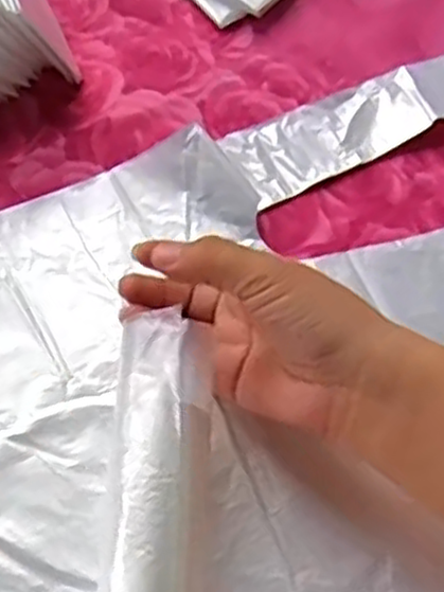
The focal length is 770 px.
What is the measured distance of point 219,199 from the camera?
411 mm

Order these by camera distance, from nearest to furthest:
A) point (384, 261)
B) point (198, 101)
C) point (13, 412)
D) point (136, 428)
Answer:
point (136, 428) < point (13, 412) < point (384, 261) < point (198, 101)

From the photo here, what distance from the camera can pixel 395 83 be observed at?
1.509ft

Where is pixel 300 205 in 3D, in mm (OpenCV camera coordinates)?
(42, -47, 422)

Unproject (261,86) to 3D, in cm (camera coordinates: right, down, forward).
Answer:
(2.2, -11.9, 45.9)

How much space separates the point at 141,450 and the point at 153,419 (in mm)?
13

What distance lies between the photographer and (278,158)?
0.43 meters

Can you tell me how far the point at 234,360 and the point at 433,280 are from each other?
4.69 inches

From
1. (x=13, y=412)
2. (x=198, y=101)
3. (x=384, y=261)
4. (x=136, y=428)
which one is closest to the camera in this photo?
(x=136, y=428)

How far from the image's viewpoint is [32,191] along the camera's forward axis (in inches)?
16.29

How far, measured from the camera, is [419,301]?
399 millimetres

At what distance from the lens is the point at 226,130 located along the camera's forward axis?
44.3 centimetres

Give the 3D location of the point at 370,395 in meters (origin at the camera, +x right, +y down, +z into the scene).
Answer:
(0.058, 0.039, 0.303)

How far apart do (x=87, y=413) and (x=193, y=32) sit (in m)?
0.24

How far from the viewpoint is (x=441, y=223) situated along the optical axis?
42.3 centimetres

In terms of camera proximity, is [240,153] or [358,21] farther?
[358,21]

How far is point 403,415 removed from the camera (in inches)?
11.83

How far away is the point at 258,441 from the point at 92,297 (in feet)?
0.36

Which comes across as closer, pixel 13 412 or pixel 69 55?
pixel 13 412

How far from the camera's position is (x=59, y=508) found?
0.34 meters

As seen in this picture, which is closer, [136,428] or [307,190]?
[136,428]

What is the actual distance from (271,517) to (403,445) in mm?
74

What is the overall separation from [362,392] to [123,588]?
4.68 inches
